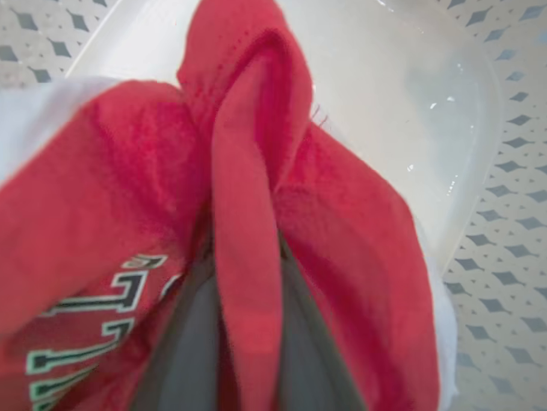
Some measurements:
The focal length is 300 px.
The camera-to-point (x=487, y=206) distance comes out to 5 inches.
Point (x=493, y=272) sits 5 inches from the camera.
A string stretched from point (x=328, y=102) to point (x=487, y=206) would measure 3 inches.
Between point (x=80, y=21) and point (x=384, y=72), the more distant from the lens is point (x=384, y=72).
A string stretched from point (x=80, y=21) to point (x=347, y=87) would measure 4 inches.
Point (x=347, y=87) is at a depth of 5 inches.
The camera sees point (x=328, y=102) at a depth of 5 inches.
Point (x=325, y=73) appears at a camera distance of 5 inches.
